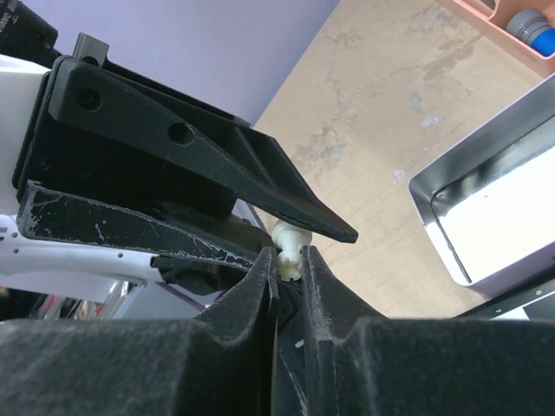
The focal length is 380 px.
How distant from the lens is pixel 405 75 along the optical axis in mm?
459

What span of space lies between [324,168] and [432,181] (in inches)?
7.26

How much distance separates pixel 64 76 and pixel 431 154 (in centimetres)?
35.4

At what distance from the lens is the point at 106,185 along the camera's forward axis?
16.1 cm

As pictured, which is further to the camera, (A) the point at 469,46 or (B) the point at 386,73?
(B) the point at 386,73

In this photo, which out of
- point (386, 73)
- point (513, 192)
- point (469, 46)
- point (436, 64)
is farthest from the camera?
point (386, 73)

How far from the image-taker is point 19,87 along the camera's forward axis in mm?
137

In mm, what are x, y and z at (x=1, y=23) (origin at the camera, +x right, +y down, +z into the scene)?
(-129, -86, 181)

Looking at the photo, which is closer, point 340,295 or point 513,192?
point 340,295

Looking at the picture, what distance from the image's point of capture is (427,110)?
41.8cm

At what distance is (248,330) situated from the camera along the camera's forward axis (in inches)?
2.62

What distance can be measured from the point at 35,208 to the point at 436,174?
1.031 feet

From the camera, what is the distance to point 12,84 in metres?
0.135

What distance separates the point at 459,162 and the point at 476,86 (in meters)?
0.103

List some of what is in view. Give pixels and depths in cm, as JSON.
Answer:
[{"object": "open metal tin", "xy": [526, 199], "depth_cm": 30.5}]

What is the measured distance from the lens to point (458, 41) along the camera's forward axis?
16.40 inches

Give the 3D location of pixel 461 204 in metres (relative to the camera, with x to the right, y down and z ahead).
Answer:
(0.174, -0.003, 0.346)

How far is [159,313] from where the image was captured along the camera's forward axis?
2.008ft
